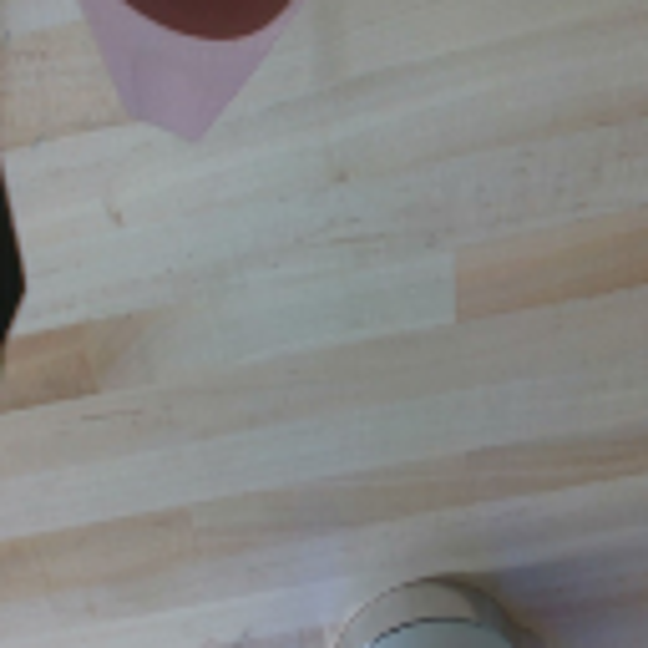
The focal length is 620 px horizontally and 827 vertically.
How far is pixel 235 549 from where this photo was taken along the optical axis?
394 mm

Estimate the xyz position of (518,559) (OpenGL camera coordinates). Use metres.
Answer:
(0.125, -0.114, -0.405)

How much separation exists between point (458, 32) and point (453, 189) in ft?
0.18

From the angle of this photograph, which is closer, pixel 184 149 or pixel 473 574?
pixel 184 149

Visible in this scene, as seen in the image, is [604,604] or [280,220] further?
[604,604]

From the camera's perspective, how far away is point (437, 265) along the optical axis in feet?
1.03

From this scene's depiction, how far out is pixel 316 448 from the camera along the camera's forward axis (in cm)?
36.1

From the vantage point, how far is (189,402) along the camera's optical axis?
0.34 meters

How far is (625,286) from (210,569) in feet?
0.90

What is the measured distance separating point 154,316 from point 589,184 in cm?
21.8

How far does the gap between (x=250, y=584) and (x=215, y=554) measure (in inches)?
1.22

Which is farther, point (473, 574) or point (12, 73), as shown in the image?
point (473, 574)

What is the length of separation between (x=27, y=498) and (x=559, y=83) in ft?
1.09

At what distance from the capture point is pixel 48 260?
306 millimetres

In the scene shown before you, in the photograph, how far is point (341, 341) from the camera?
0.33 meters

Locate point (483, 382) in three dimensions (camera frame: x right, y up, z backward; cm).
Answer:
(8.7, -2.5, -34.5)

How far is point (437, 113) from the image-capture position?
28.0cm

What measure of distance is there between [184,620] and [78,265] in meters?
0.20

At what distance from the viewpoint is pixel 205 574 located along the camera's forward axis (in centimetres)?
40.3

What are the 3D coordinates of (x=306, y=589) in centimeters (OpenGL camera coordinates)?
(-1.2, -13.2, -41.3)

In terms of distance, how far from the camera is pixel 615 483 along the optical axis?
14.93 inches
